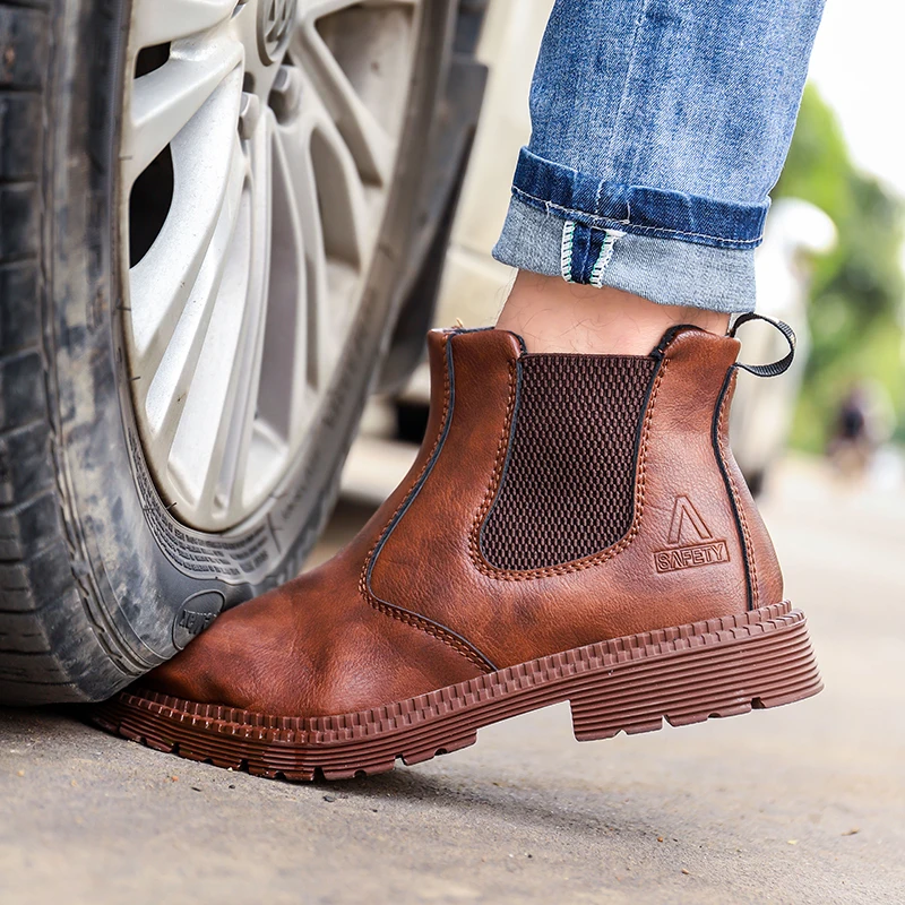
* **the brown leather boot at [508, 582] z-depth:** 706 millimeters
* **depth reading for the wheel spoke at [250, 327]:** 803 millimeters
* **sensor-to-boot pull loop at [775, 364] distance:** 745 millimeters
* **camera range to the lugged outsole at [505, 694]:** 697 millimeters
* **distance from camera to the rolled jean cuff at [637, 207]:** 693 millimeters
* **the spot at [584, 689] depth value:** 695 millimeters
